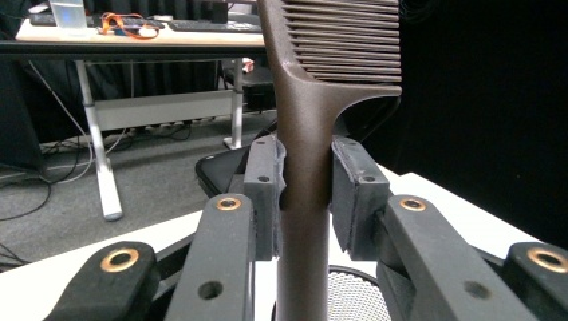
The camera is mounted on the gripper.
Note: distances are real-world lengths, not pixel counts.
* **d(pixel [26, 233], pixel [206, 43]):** 105 centimetres
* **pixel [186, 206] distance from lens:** 140 centimetres
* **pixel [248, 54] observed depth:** 104 centimetres
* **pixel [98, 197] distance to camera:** 138 centimetres
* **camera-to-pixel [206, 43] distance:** 96 centimetres
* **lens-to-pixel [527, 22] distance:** 77 centimetres
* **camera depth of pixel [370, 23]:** 10 centimetres
